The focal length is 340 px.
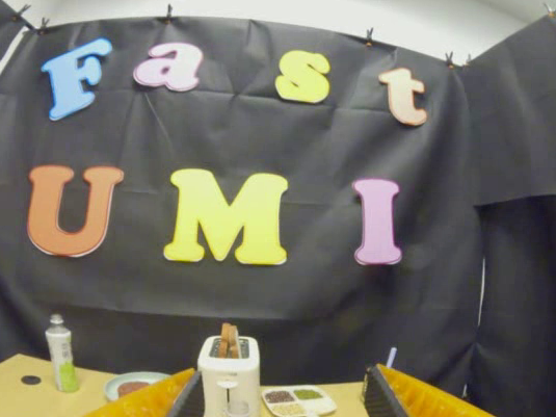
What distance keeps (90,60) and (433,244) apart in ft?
4.595

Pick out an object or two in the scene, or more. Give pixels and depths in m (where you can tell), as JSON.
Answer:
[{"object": "white divided dish", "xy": [298, 401], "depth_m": 0.633}, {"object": "white toaster", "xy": [232, 370], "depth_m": 0.547}, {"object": "pale bowl", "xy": [133, 386]}]

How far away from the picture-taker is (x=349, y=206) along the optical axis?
100.1 cm

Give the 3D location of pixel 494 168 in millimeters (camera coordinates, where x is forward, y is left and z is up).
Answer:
(1017, -770, 184)

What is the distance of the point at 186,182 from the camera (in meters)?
0.935

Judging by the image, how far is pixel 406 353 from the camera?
3.072ft

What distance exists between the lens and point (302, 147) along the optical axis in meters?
1.033

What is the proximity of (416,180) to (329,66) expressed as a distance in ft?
1.870

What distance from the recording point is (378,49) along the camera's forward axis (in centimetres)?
119.7

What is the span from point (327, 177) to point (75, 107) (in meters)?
0.860

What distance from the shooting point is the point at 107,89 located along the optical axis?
928 millimetres

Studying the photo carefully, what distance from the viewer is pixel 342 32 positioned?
117.1cm

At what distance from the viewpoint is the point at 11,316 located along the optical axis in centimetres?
68.2

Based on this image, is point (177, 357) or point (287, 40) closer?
point (177, 357)

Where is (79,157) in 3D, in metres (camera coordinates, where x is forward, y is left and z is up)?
(0.867, 0.593, 0.190)

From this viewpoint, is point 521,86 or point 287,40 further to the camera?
point 287,40

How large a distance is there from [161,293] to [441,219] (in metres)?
0.937

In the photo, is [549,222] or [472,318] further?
[472,318]
